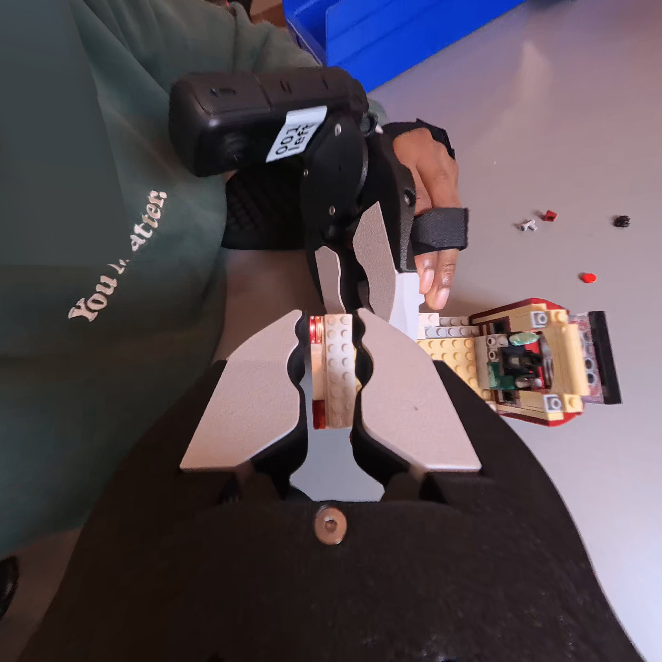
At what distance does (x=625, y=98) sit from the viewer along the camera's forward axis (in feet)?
0.880

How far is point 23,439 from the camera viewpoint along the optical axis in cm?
17.4

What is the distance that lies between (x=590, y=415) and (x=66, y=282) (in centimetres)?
37.3

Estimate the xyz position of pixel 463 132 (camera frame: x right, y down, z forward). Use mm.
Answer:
(149, -222, 312)

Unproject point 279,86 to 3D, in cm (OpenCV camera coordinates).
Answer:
(-2.5, -12.0, 13.6)

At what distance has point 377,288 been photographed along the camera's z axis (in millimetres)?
158

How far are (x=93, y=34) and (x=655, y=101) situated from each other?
49.2 cm

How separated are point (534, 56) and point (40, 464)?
1.990 feet

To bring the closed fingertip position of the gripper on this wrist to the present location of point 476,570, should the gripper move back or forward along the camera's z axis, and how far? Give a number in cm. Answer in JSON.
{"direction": "back", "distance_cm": 10.0}

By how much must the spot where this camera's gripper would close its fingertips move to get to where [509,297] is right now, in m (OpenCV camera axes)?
(0.151, -0.020, 0.089)

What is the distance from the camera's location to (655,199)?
0.747 feet

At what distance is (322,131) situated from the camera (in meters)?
0.167

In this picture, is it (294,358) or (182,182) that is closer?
(294,358)

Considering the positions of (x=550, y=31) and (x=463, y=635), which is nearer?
(x=463, y=635)

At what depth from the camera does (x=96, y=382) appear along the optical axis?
0.681ft

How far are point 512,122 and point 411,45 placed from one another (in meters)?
0.173

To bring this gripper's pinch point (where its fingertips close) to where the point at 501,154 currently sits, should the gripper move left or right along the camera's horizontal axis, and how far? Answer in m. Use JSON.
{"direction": "right", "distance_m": 0.176}

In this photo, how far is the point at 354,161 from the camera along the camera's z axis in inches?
5.99

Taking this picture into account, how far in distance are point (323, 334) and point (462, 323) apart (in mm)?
114

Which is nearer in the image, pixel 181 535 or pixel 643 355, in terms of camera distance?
pixel 181 535

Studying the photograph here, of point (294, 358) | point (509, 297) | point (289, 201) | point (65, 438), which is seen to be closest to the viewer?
point (294, 358)

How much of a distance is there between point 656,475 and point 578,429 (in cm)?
4.2

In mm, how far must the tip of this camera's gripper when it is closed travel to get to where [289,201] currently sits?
236

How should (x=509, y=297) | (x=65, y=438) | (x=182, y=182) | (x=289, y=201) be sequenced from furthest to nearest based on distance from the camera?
1. (x=289, y=201)
2. (x=182, y=182)
3. (x=509, y=297)
4. (x=65, y=438)

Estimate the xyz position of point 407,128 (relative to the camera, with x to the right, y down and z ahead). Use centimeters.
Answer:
(5.2, -13.8, 18.9)

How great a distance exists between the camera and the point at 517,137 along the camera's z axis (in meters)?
0.289

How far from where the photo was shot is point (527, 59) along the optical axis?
0.324 meters
